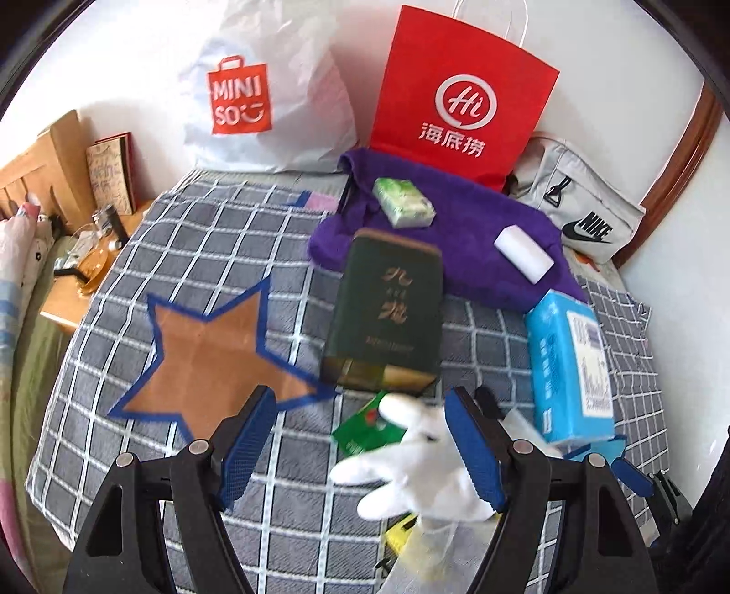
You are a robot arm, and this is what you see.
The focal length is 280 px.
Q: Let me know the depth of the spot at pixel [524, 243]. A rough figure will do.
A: 32 cm
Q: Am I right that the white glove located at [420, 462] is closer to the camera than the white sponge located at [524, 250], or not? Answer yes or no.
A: Yes
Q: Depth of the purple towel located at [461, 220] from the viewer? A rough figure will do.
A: 36 cm
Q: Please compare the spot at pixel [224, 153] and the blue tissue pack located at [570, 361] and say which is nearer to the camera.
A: The blue tissue pack located at [570, 361]
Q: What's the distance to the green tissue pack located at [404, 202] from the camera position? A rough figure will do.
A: 31 cm
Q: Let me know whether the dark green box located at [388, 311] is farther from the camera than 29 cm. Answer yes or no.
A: No
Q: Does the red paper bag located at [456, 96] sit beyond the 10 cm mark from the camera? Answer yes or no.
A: Yes
